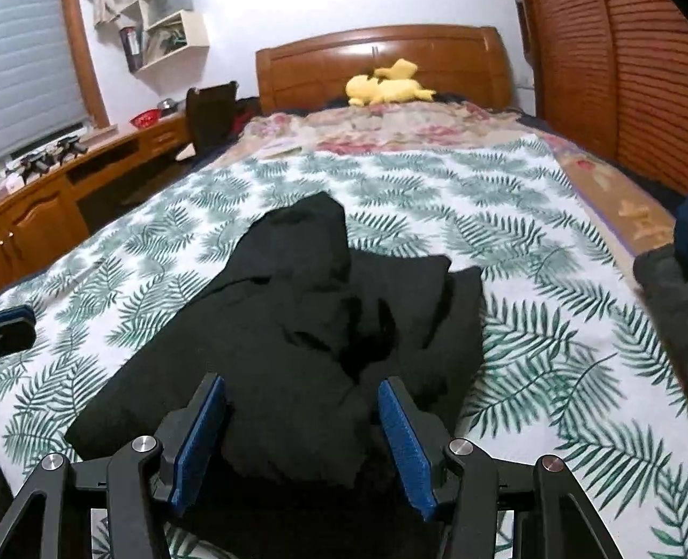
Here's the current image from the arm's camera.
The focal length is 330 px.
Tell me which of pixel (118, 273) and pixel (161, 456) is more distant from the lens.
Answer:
Pixel (118, 273).
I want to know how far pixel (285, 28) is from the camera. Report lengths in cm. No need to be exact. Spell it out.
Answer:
One hundred fifty-eight centimetres.
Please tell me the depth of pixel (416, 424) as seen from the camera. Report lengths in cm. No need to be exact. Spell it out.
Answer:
Nine centimetres.
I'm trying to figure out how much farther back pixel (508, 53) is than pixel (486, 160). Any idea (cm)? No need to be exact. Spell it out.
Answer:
Seventy-one centimetres.
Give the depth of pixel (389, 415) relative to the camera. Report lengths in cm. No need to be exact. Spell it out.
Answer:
Ten centimetres.
